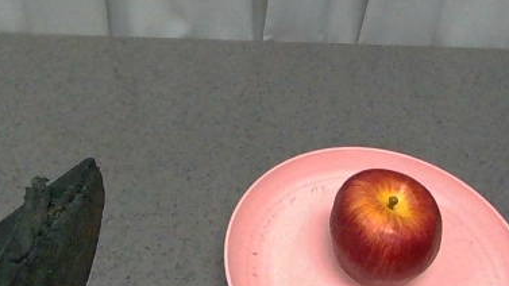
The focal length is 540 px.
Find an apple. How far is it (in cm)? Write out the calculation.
Position in the image: (385, 227)
Edge pixels: (329, 217), (439, 245)
Apparent size = sqrt((439 - 329)^2 + (245 - 217)^2) = 114 px
Actual size ≈ 7.7 cm
Depth = focal length * actual size / apparent size = 540 * 7.7 / 114 = 36.5 cm
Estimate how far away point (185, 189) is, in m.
0.475
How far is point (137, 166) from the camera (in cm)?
49.7
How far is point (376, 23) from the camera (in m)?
0.695
